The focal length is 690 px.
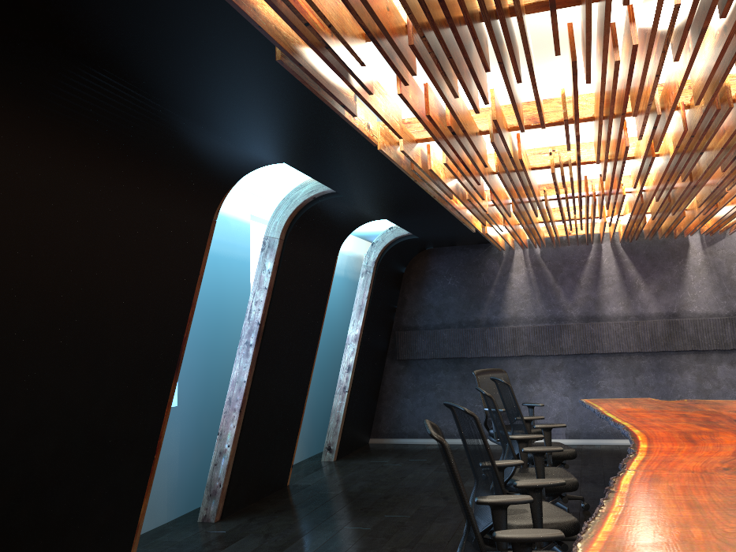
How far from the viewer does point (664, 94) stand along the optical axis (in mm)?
4277

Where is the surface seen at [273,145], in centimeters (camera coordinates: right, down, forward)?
(-69, -95, 495)

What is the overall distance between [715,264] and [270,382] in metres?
6.85

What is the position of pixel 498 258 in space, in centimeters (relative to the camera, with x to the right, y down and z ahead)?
(210, -29, 1120)

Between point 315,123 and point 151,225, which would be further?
point 151,225

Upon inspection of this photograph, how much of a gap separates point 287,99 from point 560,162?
282 centimetres

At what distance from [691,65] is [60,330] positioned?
3857mm

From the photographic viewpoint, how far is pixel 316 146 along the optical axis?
502 cm

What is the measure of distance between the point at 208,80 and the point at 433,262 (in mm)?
8137

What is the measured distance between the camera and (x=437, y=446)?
11.0m

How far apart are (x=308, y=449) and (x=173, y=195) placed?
627 cm

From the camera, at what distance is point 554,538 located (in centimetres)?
306

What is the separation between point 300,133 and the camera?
470 centimetres

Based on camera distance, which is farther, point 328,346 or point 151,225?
point 328,346

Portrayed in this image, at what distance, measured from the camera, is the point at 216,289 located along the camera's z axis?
8.05 meters

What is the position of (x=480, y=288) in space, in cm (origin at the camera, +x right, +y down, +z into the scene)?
(179, 18, 1125)

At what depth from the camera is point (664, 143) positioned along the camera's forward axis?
553cm

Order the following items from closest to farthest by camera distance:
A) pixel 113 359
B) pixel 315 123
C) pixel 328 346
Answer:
pixel 315 123
pixel 113 359
pixel 328 346

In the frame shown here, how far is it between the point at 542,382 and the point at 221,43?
28.9ft

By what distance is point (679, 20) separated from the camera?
9.96 ft

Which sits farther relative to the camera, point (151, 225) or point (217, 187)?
point (217, 187)

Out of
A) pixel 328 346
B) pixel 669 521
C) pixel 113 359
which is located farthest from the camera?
pixel 328 346

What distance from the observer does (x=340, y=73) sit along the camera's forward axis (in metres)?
3.31
